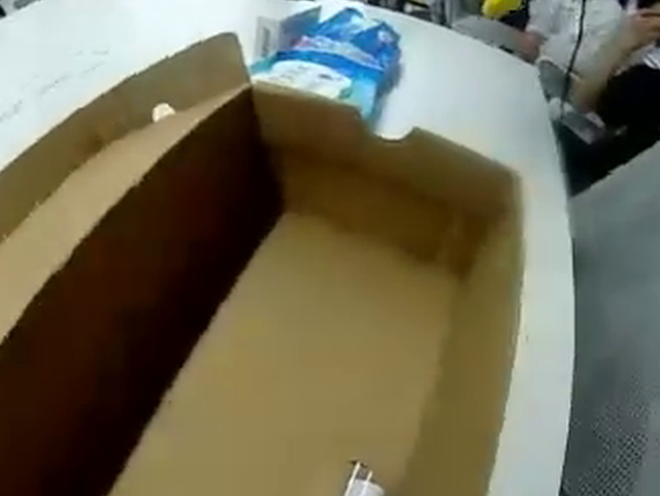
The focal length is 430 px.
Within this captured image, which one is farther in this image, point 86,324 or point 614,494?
point 614,494

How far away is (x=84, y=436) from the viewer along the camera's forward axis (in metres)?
0.146

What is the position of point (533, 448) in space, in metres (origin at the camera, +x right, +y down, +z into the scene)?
(0.120, 0.102, 0.205)

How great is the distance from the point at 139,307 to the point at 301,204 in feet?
0.433

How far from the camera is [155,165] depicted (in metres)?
0.169

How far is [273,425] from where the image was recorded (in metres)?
0.186

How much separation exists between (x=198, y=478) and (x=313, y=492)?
0.053 metres

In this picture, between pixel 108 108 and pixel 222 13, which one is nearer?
pixel 108 108

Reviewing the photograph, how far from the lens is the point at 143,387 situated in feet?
0.608

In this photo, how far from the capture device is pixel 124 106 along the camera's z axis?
27.1 centimetres

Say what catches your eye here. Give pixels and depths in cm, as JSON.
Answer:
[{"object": "shoe box", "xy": [252, 356], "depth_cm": 20.9}]

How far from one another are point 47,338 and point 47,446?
0.149 feet

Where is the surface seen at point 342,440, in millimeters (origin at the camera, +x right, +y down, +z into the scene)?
(7, 89, 187)

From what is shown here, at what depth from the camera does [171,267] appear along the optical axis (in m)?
0.196

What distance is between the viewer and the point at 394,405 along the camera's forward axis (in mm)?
205

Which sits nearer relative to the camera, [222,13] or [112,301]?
[112,301]

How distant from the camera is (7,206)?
0.230 metres

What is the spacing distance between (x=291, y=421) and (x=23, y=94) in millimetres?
496
